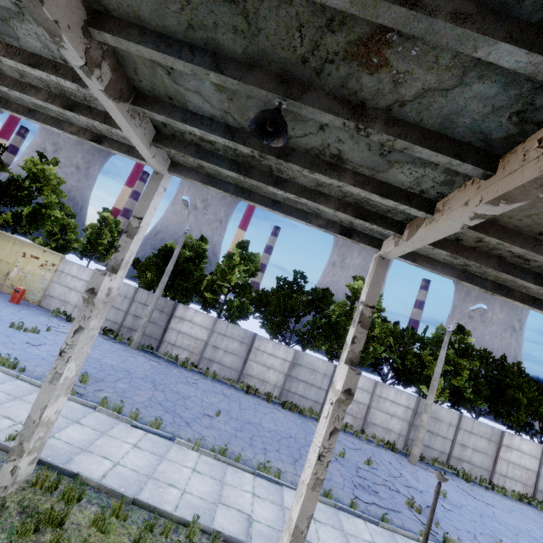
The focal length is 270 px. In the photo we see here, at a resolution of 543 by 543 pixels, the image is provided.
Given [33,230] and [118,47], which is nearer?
[118,47]

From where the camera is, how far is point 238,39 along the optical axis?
11.0 ft

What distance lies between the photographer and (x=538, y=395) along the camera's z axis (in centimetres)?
2612

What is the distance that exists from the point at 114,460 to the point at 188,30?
9896mm

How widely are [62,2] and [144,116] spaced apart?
2109 millimetres

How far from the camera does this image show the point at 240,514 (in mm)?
7312

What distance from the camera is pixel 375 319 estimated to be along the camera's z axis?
2256 centimetres

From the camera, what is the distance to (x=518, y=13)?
227 centimetres

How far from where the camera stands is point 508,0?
2.22 metres

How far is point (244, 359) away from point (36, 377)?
11.4m

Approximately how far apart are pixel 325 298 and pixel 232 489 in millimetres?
15009

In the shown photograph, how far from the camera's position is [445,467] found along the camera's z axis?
1823 centimetres

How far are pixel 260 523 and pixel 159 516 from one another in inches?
108

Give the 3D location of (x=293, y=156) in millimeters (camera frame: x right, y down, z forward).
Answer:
(382, -2028, 4789)

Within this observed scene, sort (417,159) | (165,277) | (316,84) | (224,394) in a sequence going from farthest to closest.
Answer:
(165,277)
(224,394)
(417,159)
(316,84)

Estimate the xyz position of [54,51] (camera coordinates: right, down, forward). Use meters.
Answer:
(-3.77, -3.83, 4.73)

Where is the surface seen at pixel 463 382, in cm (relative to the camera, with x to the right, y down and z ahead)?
(1621, 934, 2291)

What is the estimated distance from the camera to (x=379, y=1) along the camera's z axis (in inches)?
90.2

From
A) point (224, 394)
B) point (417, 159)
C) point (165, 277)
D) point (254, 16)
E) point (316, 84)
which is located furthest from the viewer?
point (165, 277)

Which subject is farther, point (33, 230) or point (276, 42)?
point (33, 230)

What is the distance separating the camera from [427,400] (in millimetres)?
17250

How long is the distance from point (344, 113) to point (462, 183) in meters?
2.20
